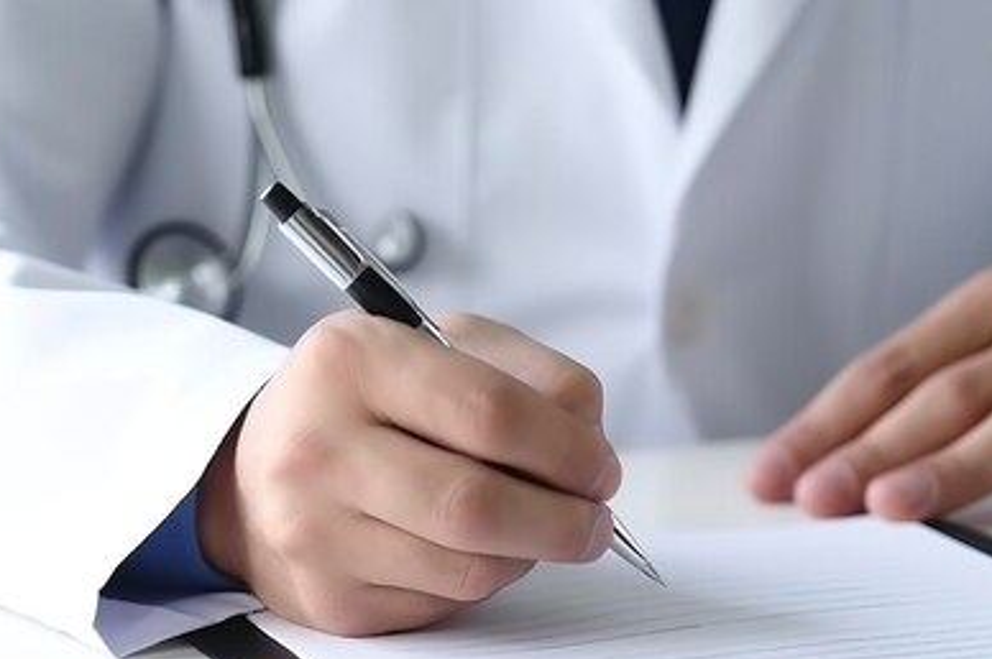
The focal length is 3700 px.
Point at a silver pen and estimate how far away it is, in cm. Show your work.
Position in the image: (382, 297)
Endpoints: (269, 190), (663, 583)
Span in the image = √((663 - 269)² + (583 - 190)²) = 556 px
Actual span ≈ 13.7 cm
Distance from the camera = focal length × actual span / span in the image = 3700 × 13.7 / 556 = 91.2 cm
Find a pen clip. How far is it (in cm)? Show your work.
Position in the image: (384, 277)
Endpoints: (318, 208), (451, 346)
Span in the image = √((451 - 318)² + (346 - 208)²) = 192 px
Actual span ≈ 4.7 cm
Distance from the camera = focal length × actual span / span in the image = 3700 × 4.7 / 192 = 90.6 cm
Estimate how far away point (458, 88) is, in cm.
121.8
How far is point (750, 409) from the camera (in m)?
1.263
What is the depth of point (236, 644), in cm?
90.2
